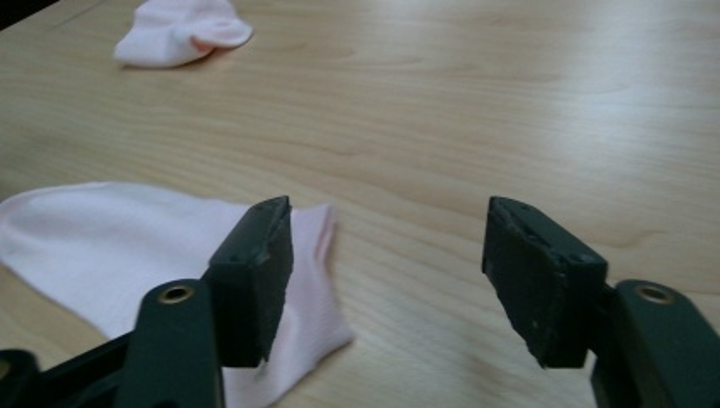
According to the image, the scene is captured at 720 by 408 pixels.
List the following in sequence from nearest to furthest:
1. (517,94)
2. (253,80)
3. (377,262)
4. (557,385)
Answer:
(557,385) → (377,262) → (517,94) → (253,80)

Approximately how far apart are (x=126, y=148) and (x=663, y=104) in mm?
302

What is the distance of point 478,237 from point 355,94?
4.82 inches

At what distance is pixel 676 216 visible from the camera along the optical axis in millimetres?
144

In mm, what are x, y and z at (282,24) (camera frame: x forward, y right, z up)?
(306, -64, 149)

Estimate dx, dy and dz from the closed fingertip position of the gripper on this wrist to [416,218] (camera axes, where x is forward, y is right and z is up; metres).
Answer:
(0.050, 0.016, 0.000)

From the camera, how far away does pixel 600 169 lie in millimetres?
164

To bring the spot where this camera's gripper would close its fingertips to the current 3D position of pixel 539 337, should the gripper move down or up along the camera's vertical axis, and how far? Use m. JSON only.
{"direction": "down", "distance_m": 0.021}

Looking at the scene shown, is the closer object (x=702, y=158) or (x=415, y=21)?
(x=702, y=158)

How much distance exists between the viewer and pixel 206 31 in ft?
0.94

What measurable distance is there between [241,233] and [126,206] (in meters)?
0.15

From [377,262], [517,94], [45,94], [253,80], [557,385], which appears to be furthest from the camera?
[45,94]

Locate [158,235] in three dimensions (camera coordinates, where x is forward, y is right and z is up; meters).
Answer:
(0.172, -0.094, -0.015)

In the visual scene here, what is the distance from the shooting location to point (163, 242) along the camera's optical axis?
170 mm

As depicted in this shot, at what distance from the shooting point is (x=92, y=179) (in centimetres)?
21.6

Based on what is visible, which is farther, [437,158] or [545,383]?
[437,158]

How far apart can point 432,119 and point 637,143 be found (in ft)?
0.32

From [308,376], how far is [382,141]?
12.0 cm

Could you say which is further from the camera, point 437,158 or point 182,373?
point 437,158

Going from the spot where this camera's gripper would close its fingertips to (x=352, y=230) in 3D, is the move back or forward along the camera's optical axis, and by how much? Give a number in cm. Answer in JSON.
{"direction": "forward", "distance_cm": 5.1}

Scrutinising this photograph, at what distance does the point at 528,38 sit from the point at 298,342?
232 millimetres

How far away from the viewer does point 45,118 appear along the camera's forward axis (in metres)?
0.27

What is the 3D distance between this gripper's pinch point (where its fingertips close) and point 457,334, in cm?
4.9

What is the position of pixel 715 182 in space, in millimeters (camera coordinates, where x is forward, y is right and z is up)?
(152, 147, 9)

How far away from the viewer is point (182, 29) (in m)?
0.28

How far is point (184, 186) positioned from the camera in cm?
19.9

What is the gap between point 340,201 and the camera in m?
0.17
